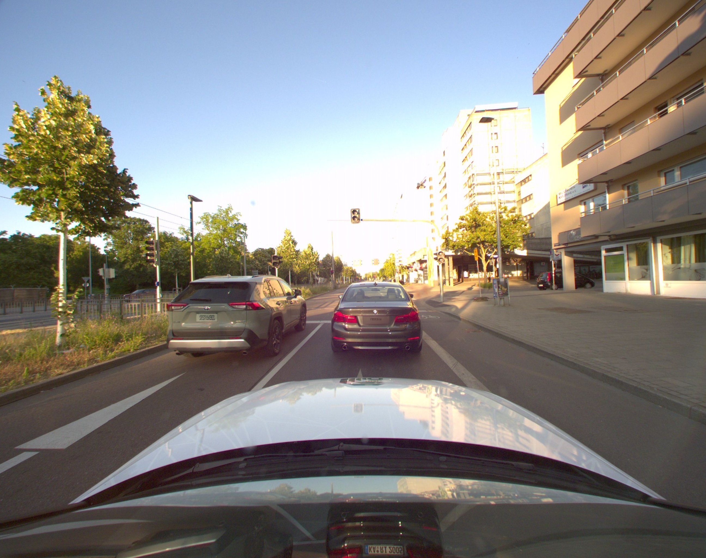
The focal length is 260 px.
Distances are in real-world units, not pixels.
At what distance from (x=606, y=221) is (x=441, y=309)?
28.2 feet

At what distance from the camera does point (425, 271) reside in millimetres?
55071

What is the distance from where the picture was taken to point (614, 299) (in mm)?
11369

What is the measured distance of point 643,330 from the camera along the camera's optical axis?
591 cm

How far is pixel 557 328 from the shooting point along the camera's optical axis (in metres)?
6.62

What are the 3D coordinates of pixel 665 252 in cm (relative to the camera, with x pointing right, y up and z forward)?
(1366, 108, 1172)

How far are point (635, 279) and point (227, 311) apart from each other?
1782 cm

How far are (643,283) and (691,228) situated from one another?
3030 mm

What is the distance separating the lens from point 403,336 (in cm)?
457

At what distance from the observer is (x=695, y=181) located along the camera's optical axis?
1016cm

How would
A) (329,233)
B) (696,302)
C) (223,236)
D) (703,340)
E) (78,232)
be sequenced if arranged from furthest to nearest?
(223,236)
(329,233)
(696,302)
(78,232)
(703,340)

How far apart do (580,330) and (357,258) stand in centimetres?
6980

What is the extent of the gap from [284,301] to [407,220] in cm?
1213

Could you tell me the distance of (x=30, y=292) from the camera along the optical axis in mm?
31651

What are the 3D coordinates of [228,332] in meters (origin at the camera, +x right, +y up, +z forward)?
(-2.25, -0.93, 4.57)

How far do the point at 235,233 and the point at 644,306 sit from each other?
73.4 m

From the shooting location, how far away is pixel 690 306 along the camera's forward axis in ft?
27.7

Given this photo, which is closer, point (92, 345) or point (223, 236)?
point (92, 345)

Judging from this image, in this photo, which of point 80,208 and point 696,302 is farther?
point 696,302

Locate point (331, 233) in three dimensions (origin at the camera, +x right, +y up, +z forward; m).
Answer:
(-4.49, 7.35, 45.05)

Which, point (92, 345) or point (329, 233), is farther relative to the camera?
point (329, 233)

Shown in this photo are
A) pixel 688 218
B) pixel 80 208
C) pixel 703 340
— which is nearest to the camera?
pixel 703 340

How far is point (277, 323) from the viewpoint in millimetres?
5509
